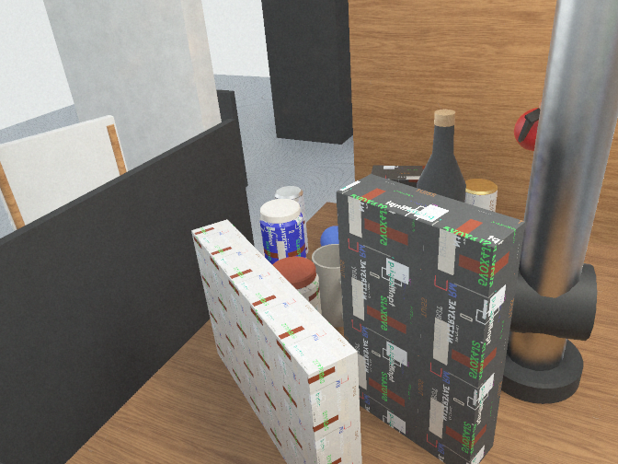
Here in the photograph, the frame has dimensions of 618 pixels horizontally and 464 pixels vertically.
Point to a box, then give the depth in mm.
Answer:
(428,311), 515 mm

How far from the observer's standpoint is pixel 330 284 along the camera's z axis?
2.559 feet

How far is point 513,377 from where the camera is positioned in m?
0.654

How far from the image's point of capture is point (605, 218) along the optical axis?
1.128 metres

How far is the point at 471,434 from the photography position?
0.540 m

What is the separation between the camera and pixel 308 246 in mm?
1041

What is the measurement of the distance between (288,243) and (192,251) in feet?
1.213

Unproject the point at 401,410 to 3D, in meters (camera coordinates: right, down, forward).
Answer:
(0.110, 0.211, 0.614)

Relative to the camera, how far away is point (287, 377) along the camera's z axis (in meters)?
0.502

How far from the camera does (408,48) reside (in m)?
1.152

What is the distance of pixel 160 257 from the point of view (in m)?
1.079

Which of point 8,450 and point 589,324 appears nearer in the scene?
point 589,324

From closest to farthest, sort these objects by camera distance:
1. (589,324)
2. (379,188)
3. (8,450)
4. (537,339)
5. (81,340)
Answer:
(379,188), (589,324), (537,339), (8,450), (81,340)

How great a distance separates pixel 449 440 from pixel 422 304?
0.567 feet

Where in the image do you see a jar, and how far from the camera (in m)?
[282,229], 0.862 m

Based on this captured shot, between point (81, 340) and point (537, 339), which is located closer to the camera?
point (537, 339)

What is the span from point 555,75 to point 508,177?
2.407 ft

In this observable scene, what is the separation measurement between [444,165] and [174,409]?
0.513 meters

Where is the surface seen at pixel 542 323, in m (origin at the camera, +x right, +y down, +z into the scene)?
(0.277, 0.109, 0.610)
